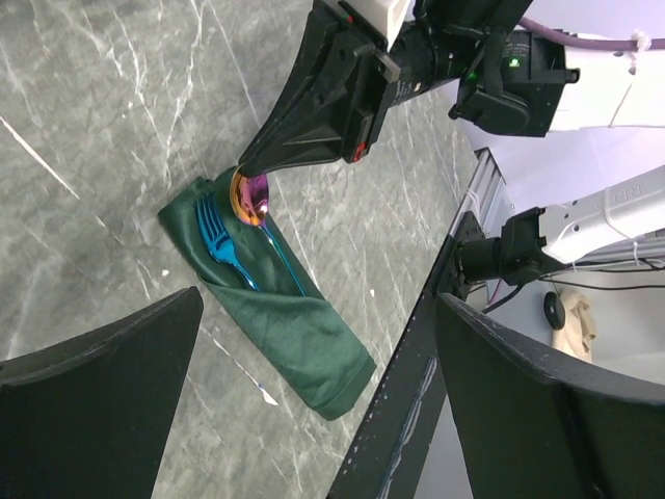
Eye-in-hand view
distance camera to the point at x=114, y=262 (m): 0.28
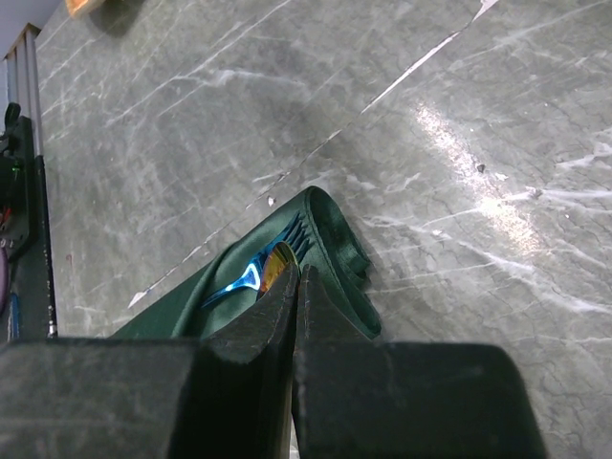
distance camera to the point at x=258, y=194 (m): 0.24
